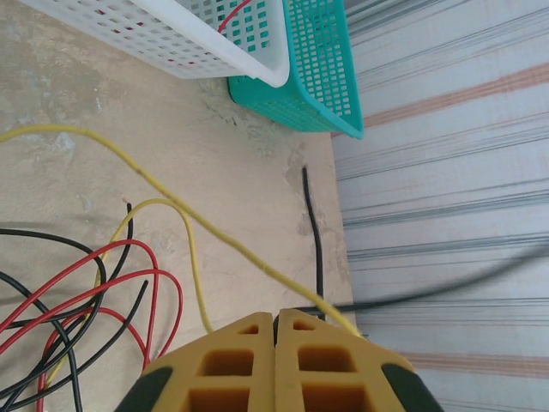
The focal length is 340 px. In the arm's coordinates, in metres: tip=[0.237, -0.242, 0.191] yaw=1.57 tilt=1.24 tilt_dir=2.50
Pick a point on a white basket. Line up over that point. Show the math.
White basket: pixel (134, 21)
Spot straight below the gripper: (9, 332)
Error right in the picture ~ 0.000 m
Error up in the picture ~ 0.191 m
Picture right, in the arm's axes = (cos(yaw), sin(yaw)) = (cos(1.57), sin(1.57)) = (0.001, 1.000)
Picture up, in the arm's axes = (-sin(yaw), cos(yaw)) = (-1.000, 0.001)
Move = error right * picture right + error up * picture up = 0.000 * (0.001, 1.000) + 0.191 * (-1.000, 0.001) = (-0.191, 0.000) m
Goal = tip + move = (0.237, -0.242) + (-0.191, 0.000) = (0.046, -0.242) m
Length of the move = sqrt((-0.191)**2 + 0.000**2) = 0.191 m
Lined up before moving (within 0.02 m)? 0.191 >= 0.02, so no
